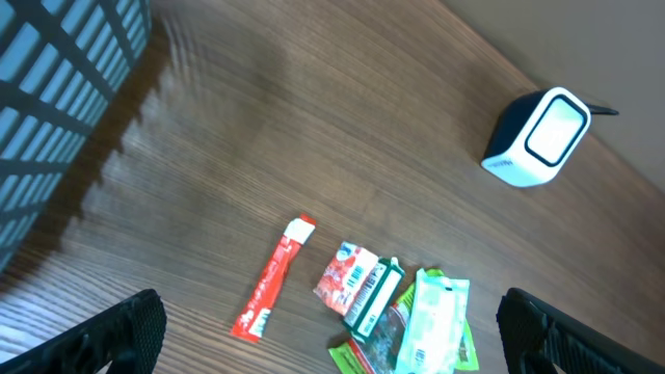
With respect to the long red packet @ (250, 322), the fingertips show up on the right side of the frame.
Horizontal move in the image needed to bring the snack packet @ (354, 261) to the long red packet @ (250, 322): left.
the on-screen vertical direction for getting the long red packet @ (250, 322) to the snack packet @ (354, 261) is up
